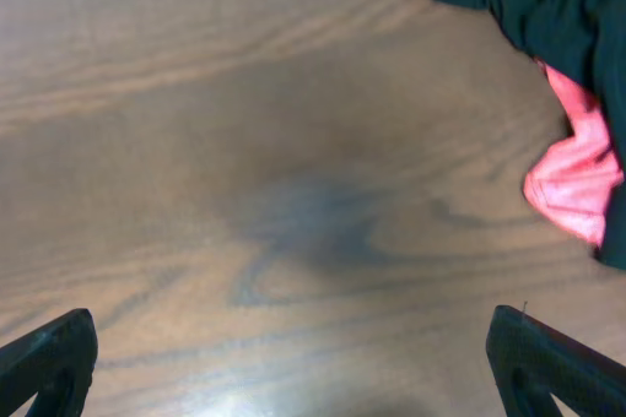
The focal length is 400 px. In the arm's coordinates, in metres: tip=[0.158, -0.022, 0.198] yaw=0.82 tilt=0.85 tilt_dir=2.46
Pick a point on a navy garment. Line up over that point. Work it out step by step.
Navy garment: pixel (599, 23)
Going straight down, the gripper lands at: (313, 360)
Error right in the image: about 0.240 m
Error up in the image: about 0.253 m
Image right, in the arm's axes = (cos(yaw), sin(yaw)) = (cos(0.82), sin(0.82)) = (0.682, 0.731)
Image up, in the arm's axes = (-sin(yaw), cos(yaw)) = (-0.731, 0.682)
Move = error right * image right + error up * image up = 0.240 * (0.682, 0.731) + 0.253 * (-0.731, 0.682) = (-0.021, 0.348) m
Target = tip + move = (0.158, -0.022) + (-0.021, 0.348) = (0.137, 0.326) m
Length of the move = sqrt((-0.021)^2 + 0.348^2) = 0.349 m
Lined up before the move (within 0.02 m)? 0.349 >= 0.02, so no
